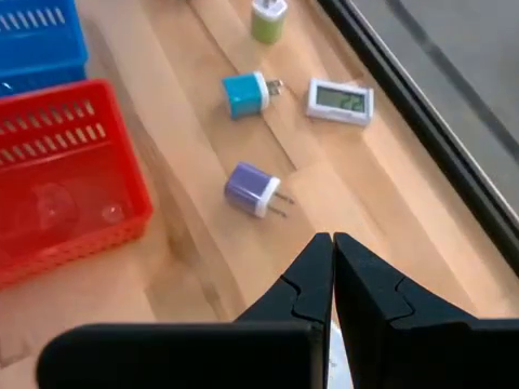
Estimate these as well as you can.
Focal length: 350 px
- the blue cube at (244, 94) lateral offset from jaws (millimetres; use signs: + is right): -62
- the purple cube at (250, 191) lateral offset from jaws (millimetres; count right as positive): -52
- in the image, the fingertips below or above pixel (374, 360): above
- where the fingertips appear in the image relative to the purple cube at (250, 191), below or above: below
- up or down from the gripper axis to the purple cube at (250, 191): down
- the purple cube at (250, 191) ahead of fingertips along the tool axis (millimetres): 150
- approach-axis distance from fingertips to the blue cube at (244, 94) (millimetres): 212
